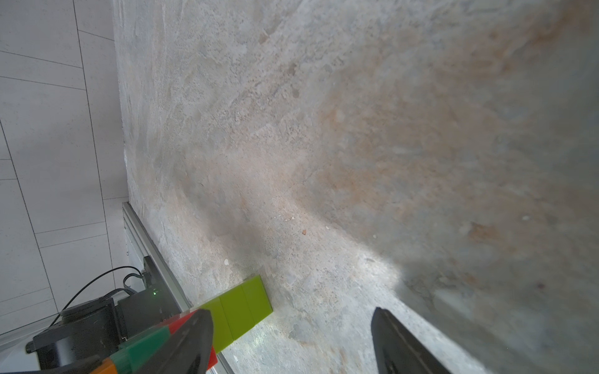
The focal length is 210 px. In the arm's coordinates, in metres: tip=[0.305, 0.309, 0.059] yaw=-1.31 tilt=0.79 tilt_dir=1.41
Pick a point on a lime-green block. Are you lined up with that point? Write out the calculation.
Lime-green block: pixel (254, 291)
Going straight down, the gripper lands at: (341, 278)
Error right in the picture ≈ -0.075 m
Error up in the picture ≈ -0.037 m
Picture right, in the arm's axes = (cos(yaw), sin(yaw)) = (cos(-1.31), sin(-1.31)) = (0.258, -0.966)
Picture up, in the arm's axes = (-sin(yaw), cos(yaw)) = (0.966, 0.258)
Move = error right · picture right + error up · picture up = -0.075 · (0.258, -0.966) + (-0.037) · (0.966, 0.258) = (-0.055, 0.063) m
Target = tip + move = (0.305, 0.309) + (-0.055, 0.063) = (0.250, 0.372) m
Length of the move = √((-0.055)² + 0.063²) = 0.084 m
Lined up (within 0.02 m)? 0.084 ≥ 0.02, so no
